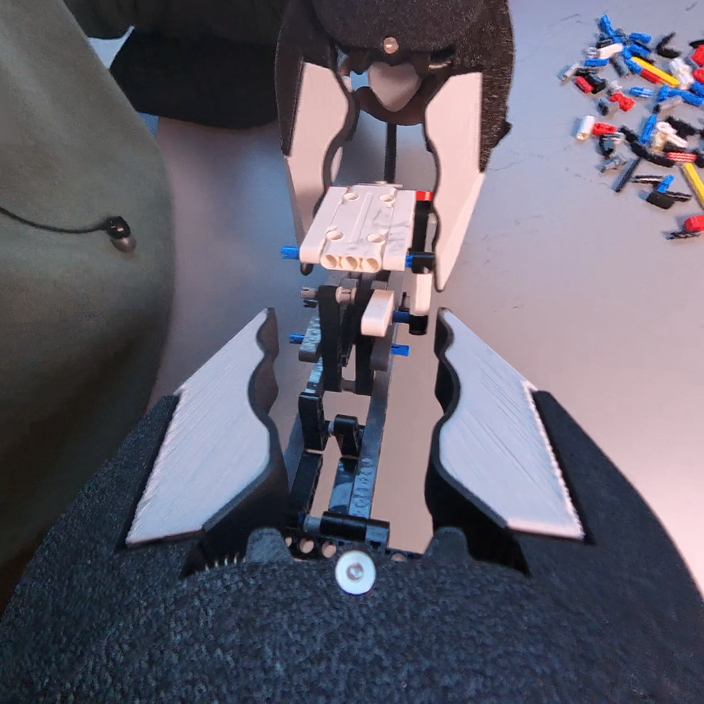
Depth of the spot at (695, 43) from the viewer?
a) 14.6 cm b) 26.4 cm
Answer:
b
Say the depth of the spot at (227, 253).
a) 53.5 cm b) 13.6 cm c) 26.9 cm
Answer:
c
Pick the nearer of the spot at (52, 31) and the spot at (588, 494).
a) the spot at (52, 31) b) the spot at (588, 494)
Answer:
b
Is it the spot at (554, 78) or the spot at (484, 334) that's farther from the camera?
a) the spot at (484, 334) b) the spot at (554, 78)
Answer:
b
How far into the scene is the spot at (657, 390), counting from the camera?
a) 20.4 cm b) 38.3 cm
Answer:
a
